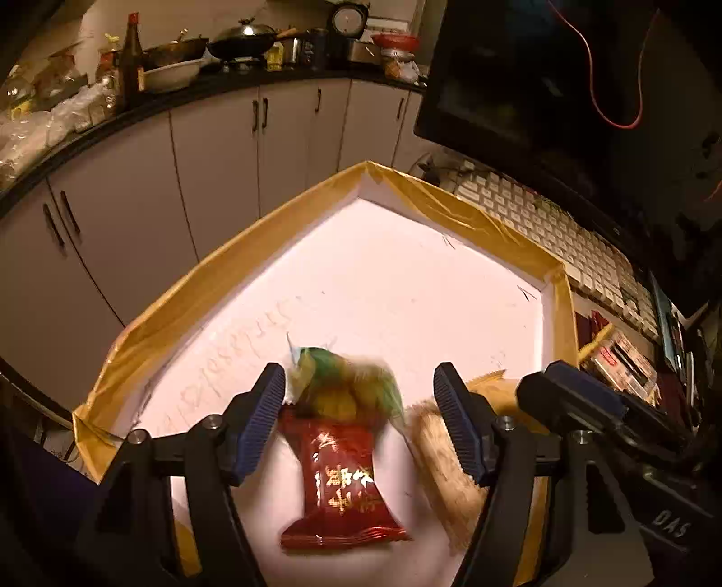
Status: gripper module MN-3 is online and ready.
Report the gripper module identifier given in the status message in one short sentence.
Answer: The gripper module is MN-3.
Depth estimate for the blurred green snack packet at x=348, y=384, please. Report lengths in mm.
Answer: 122 mm
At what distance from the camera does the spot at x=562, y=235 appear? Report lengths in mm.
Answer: 288 mm
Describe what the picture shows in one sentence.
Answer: A black gripper reaches over a shallow white tray with taped edges that holds a few wrapped snacks, with a keyboard, a dark screen and kitchen cabinets behind it.
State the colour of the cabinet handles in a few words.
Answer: Black or very dark
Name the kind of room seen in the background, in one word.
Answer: Kitchen
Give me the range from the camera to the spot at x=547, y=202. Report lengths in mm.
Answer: 309 mm
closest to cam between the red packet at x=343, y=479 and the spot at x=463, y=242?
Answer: the red packet at x=343, y=479
